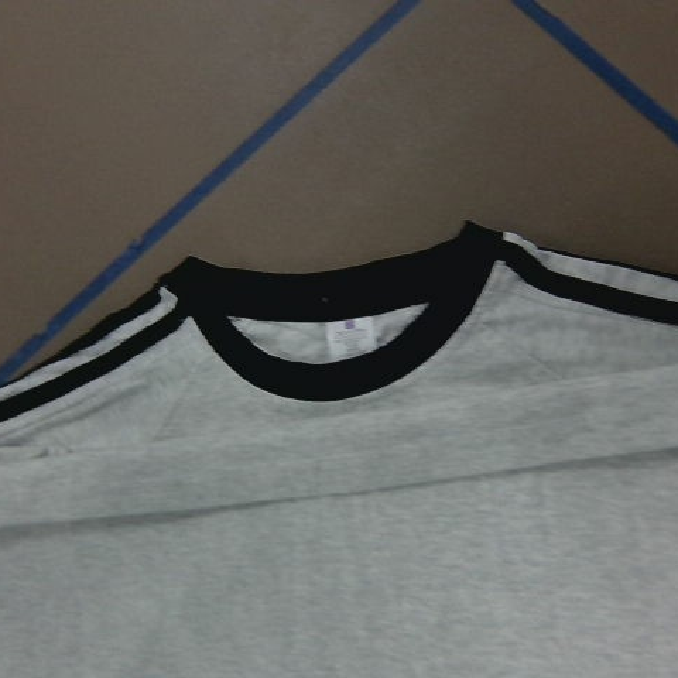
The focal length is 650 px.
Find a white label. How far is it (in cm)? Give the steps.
Location: (352, 338)
Opposite edges: (329, 341), (373, 334)
Size in the image = √((373 - 329)² + (341 - 334)²) = 45 px
Physical size ≈ 2.5 cm
Distance from the camera = focal length × physical size / size in the image = 650 × 2.5 / 45 = 36.1 cm
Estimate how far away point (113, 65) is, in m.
0.416
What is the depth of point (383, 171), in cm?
36.8
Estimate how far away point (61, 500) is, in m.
0.371
